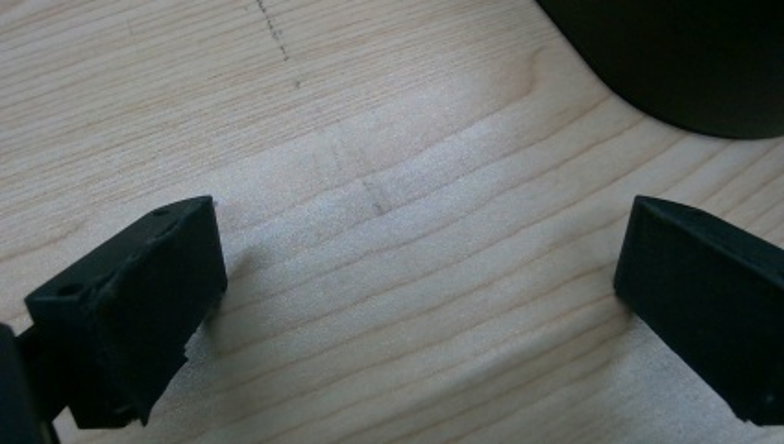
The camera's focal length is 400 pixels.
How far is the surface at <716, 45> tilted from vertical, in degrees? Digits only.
77
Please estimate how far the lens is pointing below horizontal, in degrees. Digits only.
68
